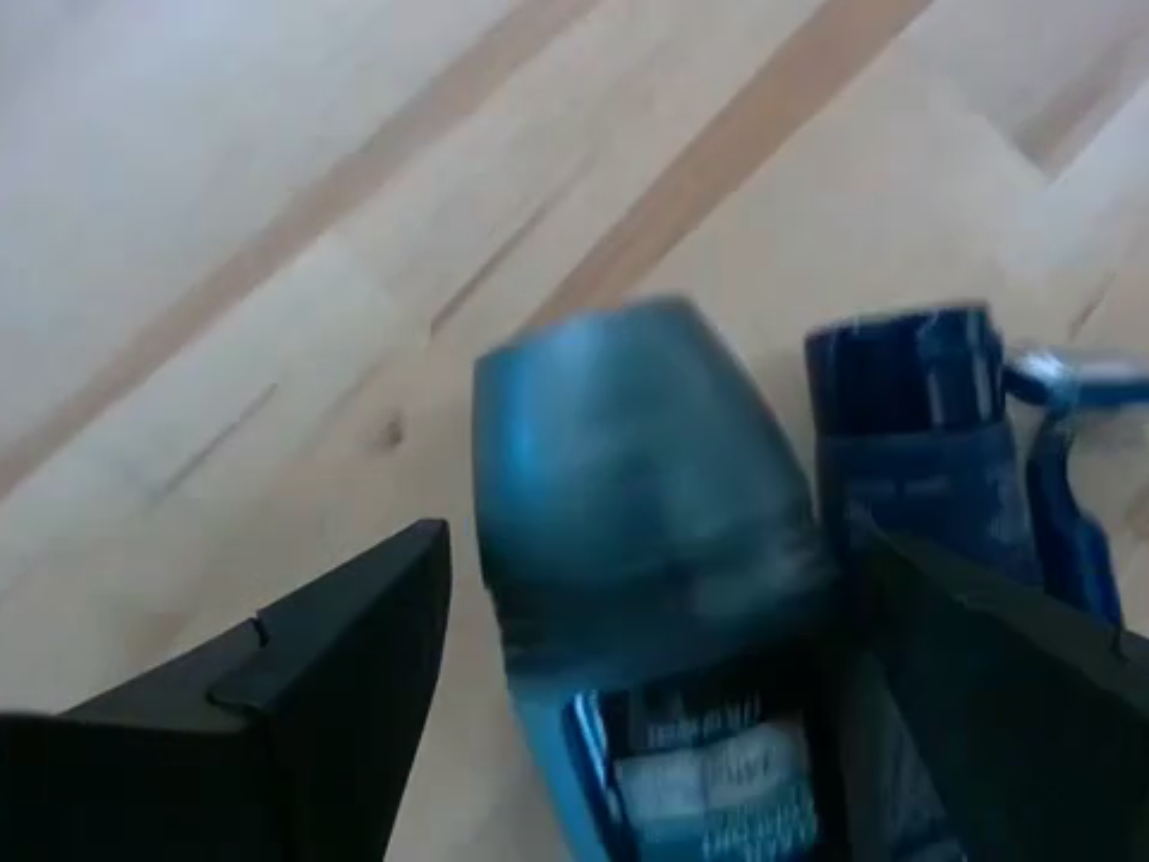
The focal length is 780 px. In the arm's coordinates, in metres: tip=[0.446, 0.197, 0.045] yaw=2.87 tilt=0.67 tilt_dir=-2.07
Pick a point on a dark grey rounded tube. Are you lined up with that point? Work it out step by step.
Dark grey rounded tube: pixel (642, 563)
Where the gripper would land if it went straight down: (660, 572)
Error right in the image ≈ -0.007 m
Error up in the image ≈ -0.001 m
Image right, in the arm's axes = (cos(yaw), sin(yaw)) = (cos(2.87), sin(2.87)) = (-0.963, 0.268)
Image up, in the arm's axes = (-sin(yaw), cos(yaw)) = (-0.268, -0.963)
Move = error right * image right + error up * image up = -0.007 * (-0.963, 0.268) + (-0.001) * (-0.268, -0.963) = (0.007, -0.001) m
Goal = tip + move = (0.446, 0.197) + (0.007, -0.001) = (0.453, 0.196) m
Distance to move = sqrt(0.007^2 + (-0.001)^2) = 0.007 m
Lined up (within 0.02 m)? 0.007 < 0.02, so yes
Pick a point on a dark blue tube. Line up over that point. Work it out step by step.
Dark blue tube: pixel (908, 444)
Where the gripper would land if it went straight down: (660, 572)
Error right in the image ≈ 0.034 m
Error up in the image ≈ 0.018 m
Image right, in the arm's axes = (cos(yaw), sin(yaw)) = (cos(2.87), sin(2.87)) = (-0.963, 0.268)
Image up, in the arm's axes = (-sin(yaw), cos(yaw)) = (-0.268, -0.963)
Move = error right * image right + error up * image up = 0.034 * (-0.963, 0.268) + 0.018 * (-0.268, -0.963) = (-0.038, -0.008) m
Goal = tip + move = (0.446, 0.197) + (-0.038, -0.008) = (0.408, 0.189) m
Distance to move = sqrt((-0.038)^2 + (-0.008)^2) = 0.039 m
Already lined up (within 0.02 m)? 0.039 >= 0.02, so no
